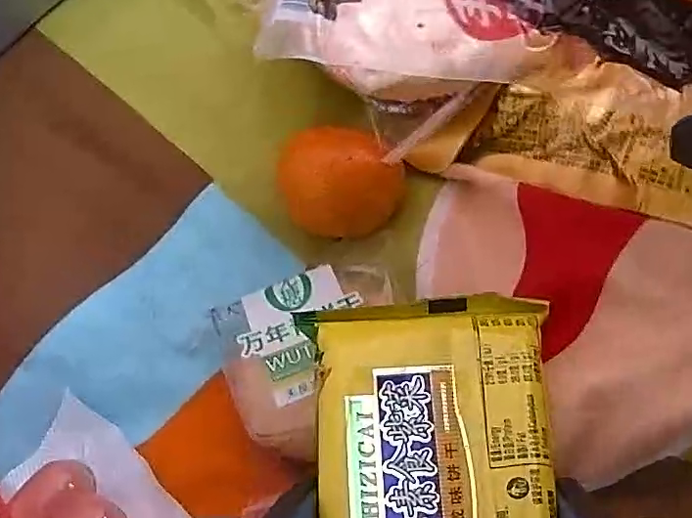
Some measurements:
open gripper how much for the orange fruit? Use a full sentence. The orange fruit has a width of 3.8 cm.
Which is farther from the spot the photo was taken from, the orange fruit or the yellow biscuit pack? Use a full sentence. Depth comparison of the orange fruit and the yellow biscuit pack: the farther is the orange fruit.
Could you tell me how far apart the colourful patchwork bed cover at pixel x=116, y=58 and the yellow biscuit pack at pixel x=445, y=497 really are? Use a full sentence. The 3D distance between the colourful patchwork bed cover and the yellow biscuit pack comes to 18.2 cm.
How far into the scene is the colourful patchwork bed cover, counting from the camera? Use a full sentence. The distance from the camera to the colourful patchwork bed cover is 21.8 cm.
